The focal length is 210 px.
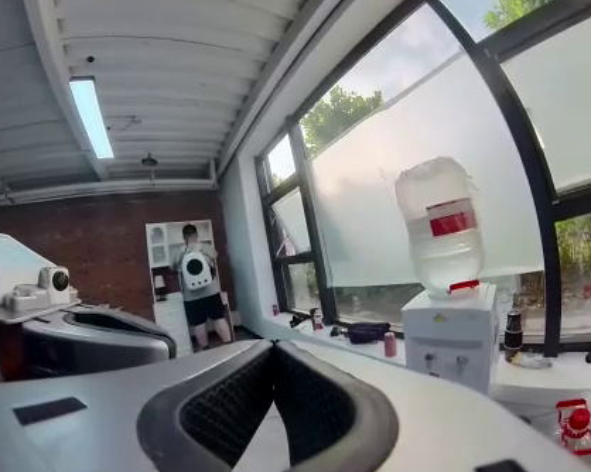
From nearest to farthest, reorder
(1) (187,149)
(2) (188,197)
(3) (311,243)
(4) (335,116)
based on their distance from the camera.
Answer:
(4) (335,116) → (3) (311,243) → (1) (187,149) → (2) (188,197)

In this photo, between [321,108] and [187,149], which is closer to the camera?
[321,108]

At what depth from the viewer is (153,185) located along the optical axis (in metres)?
2.833

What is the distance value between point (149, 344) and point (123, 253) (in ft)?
11.710

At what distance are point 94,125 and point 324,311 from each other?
2.872 metres

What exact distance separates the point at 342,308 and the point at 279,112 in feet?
7.061

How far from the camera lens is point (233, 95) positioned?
6.811 feet

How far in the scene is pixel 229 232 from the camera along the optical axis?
3.425 meters

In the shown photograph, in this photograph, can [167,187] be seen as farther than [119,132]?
Yes

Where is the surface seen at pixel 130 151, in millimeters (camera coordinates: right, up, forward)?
(-2318, 1213, 2425)

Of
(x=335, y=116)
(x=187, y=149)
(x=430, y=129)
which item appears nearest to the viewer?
(x=430, y=129)

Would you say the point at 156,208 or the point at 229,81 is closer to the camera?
the point at 229,81

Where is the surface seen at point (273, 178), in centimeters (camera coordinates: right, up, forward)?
(-29.5, 79.0, 287.7)

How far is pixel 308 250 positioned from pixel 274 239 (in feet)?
2.260

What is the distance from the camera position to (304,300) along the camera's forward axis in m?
2.552

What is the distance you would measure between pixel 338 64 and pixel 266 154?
1585 millimetres

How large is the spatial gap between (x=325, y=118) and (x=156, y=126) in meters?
2.029

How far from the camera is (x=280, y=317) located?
254.7 centimetres

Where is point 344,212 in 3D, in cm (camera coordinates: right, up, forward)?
(42.7, 20.3, 185.7)

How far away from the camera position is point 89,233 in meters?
2.403

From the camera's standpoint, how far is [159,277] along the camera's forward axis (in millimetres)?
2813

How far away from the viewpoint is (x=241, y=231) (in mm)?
3006

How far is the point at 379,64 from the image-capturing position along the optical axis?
1325mm
